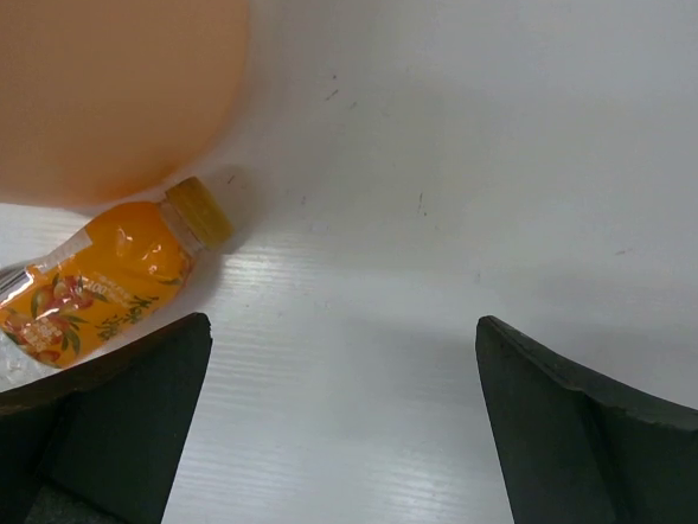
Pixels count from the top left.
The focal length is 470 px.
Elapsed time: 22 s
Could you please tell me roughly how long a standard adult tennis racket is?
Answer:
A standard adult tennis racket is about 69 centimetres (27 inches) long.
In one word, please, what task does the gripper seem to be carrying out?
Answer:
Grasping
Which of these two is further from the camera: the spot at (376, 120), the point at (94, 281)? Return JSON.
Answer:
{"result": "spot at (376, 120)"}
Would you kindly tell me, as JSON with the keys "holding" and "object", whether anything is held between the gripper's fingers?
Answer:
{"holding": false, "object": null}
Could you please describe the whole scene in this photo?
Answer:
A pale, glossy surface with a few small dark marks fills most of the view. On the left, an orange bottle with a yellowish cap and fruit pictures on its label lies on its side next to a smooth peach-coloured object. Two dark gripper fingers reach in from the lower corners.
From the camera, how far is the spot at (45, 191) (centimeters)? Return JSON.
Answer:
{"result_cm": 22.4}
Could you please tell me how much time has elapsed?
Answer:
22 seconds
